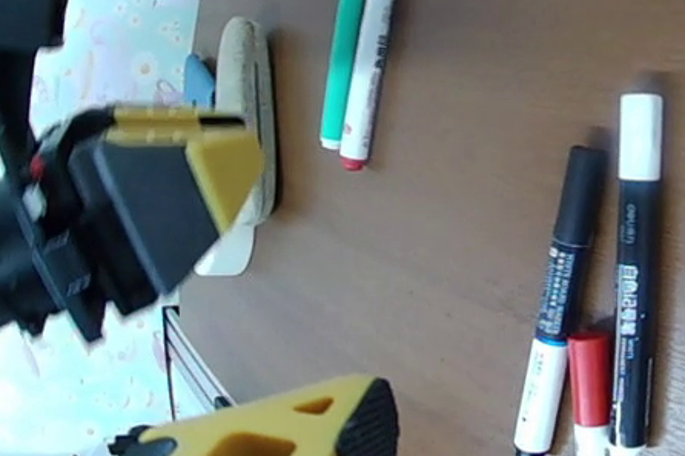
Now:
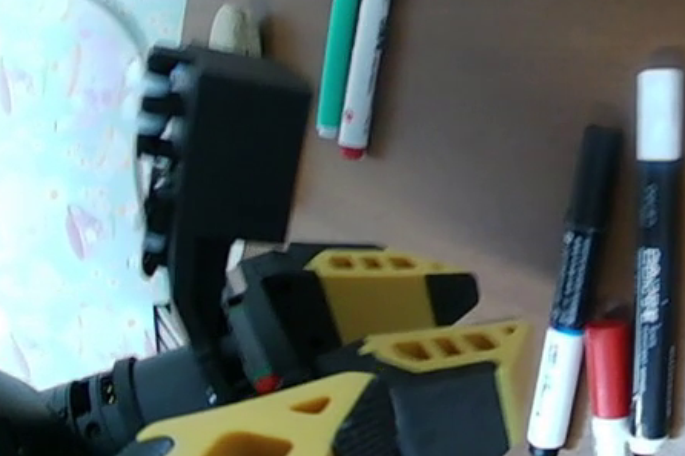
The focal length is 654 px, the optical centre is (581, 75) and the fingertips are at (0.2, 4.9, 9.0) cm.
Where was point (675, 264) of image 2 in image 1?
[653, 281]
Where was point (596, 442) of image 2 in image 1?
[578, 448]
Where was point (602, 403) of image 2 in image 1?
[584, 411]
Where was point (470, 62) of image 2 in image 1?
[465, 80]
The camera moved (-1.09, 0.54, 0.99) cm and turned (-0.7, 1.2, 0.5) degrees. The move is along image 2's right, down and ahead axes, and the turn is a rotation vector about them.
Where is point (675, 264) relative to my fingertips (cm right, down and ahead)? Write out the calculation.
Match in image 1: (653, 281)
Lens distortion: small
Without the rotation = (653, 281) rotated by (0.7, -1.2, -0.5) degrees = (641, 271)
Shift in x = 641 - 675 = -34 px
Pixels from centre = 641 - 581 = 60 px
Depth = (focal length * move right - pixels from centre * move ahead) / shift = (654 * (-1.09) - 60 * 0.99) / (-34) = (-712.86 - 59.4) / (-34) = -772.26 / (-34) = 22.7 cm
Right of the camera ≈ 3.4 cm
Down from the camera ≈ 6.8 cm
From the fingertips = (right, down, depth) - fingertips = (3.4, 6.8, 22.7) - (0.2, 4.9, 9.0) = (3.2, 1.9, 13.7) cm
Would closing now pinch that exact spot? no
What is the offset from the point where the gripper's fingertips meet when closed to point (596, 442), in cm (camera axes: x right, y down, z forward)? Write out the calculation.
Match in image 1: (578, 448)
Lens distortion: too large to triangulate
Depth by eye ≈ 22.5 cm
Right of the camera ≈ 0.6 cm
Down from the camera ≈ 14.4 cm
From the fingertips = (right, down, depth) - fingertips = (0.6, 14.4, 22.5) - (0.2, 4.9, 9.0) = (0.4, 9.5, 13.5) cm
Would closing now pinch that exact spot? no
